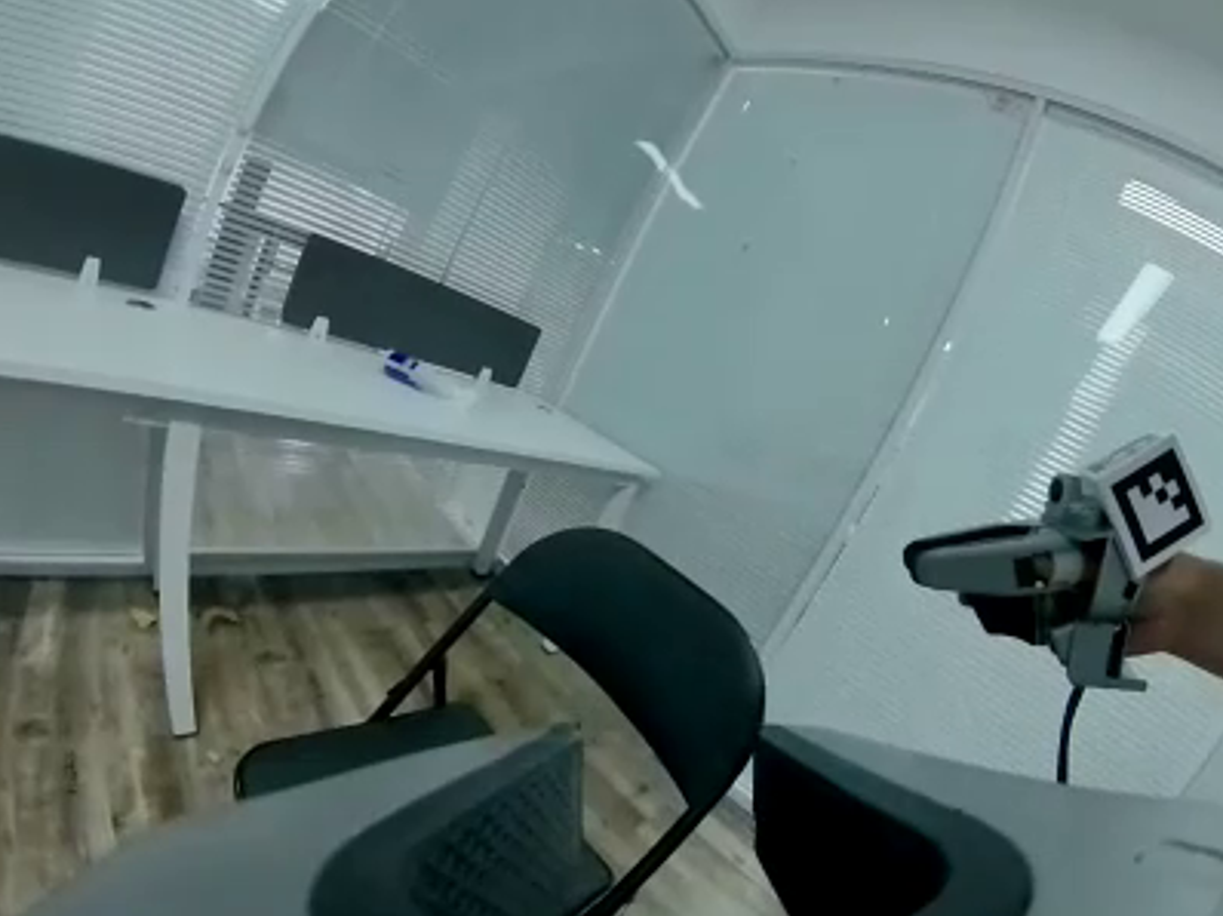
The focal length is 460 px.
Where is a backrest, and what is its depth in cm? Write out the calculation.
Location: (649, 637)
Endpoints: (607, 687), (704, 593)
Apparent size = √((704 - 607)² + (687 - 593)²) = 135 px
Real size ≈ 17.5 cm
Depth = focal length · real size / apparent size = 460 · 17.5 / 135 = 59.6 cm
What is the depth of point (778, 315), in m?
1.301
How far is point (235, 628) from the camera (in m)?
0.947
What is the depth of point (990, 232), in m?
0.990
